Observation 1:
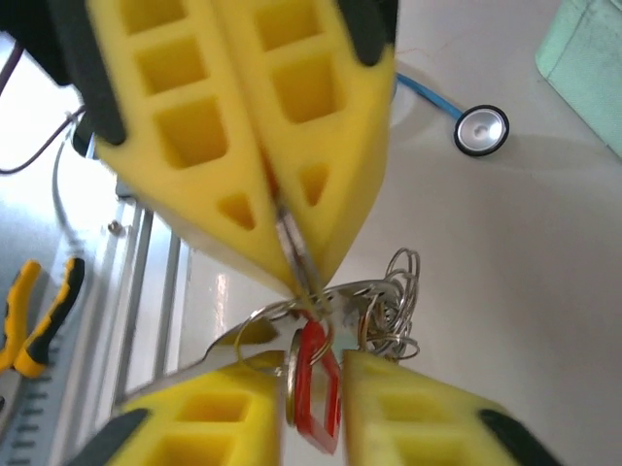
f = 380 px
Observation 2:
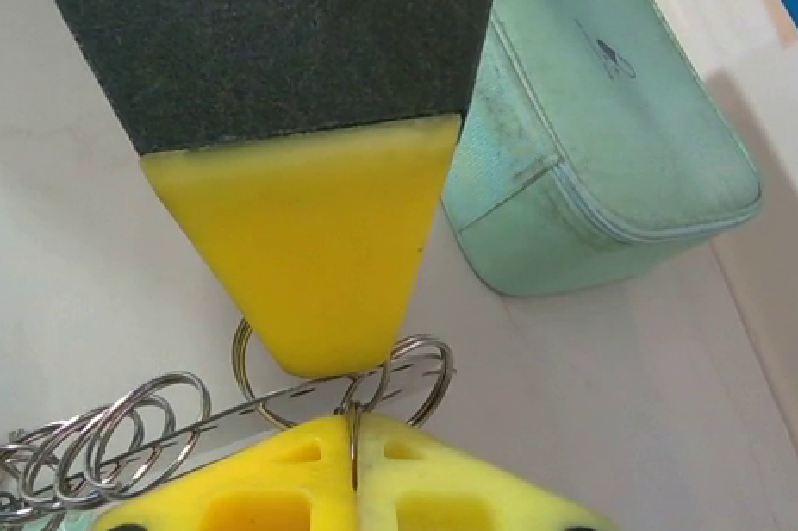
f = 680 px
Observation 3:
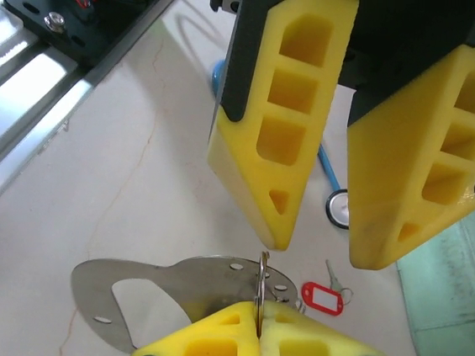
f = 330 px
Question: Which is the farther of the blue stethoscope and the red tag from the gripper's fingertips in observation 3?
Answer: the blue stethoscope

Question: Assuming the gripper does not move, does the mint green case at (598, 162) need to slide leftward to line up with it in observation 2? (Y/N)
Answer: Y

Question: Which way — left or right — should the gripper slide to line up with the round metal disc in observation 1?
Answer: right

